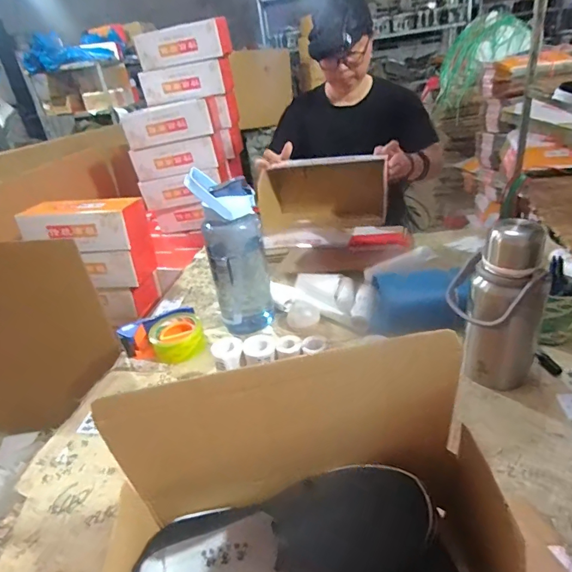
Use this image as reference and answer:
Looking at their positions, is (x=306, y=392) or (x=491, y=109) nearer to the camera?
(x=306, y=392)

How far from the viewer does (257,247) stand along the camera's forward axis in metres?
0.781

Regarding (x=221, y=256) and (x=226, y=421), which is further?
(x=221, y=256)

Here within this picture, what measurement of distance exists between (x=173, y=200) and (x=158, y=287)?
0.367 meters

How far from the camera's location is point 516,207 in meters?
1.292

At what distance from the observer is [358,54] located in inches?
46.21

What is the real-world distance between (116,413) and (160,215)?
4.462ft

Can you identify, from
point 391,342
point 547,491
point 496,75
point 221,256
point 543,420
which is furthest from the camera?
point 496,75

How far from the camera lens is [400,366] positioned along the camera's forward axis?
1.092ft

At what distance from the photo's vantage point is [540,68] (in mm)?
1989

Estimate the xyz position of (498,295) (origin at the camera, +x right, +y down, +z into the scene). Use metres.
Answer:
(0.292, 0.013, 0.571)

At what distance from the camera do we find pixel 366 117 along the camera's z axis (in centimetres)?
136.3

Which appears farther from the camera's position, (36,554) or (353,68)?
(353,68)

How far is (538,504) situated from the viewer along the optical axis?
0.484 m

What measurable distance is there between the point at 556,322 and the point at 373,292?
310 millimetres

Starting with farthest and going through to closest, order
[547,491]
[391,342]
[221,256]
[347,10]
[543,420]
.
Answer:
[347,10] → [221,256] → [543,420] → [547,491] → [391,342]

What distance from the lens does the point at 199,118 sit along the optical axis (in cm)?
138.5

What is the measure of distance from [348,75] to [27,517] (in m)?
1.247

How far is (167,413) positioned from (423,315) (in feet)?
1.824

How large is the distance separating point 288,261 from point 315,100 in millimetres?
617

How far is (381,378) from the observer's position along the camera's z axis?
338 millimetres

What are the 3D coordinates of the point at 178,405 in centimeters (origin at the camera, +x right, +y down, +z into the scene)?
(-8.3, 9.1, 31.9)

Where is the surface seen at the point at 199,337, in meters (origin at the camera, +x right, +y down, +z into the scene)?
(-0.164, 0.098, 0.788)
